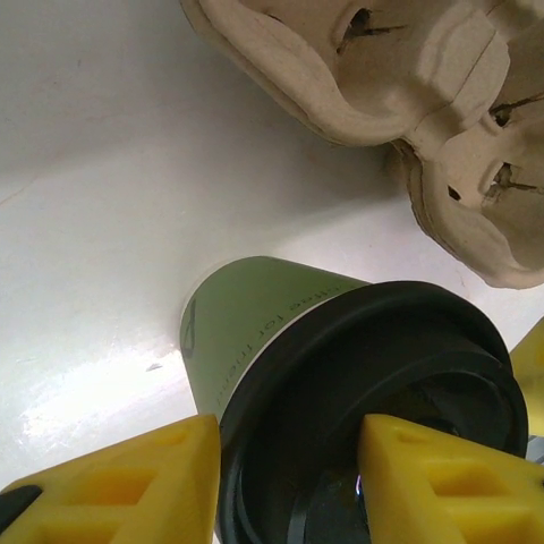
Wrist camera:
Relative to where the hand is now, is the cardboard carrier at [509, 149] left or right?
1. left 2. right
2
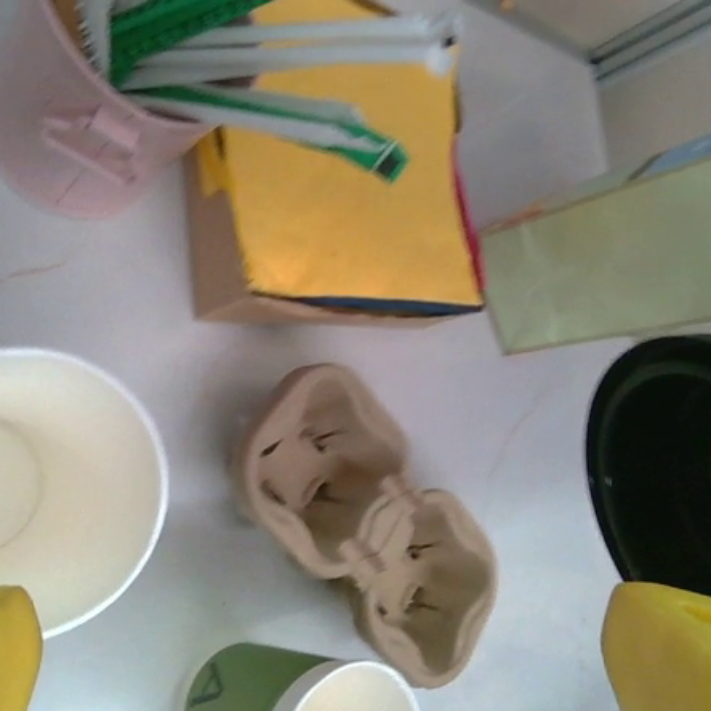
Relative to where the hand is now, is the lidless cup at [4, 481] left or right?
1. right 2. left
2
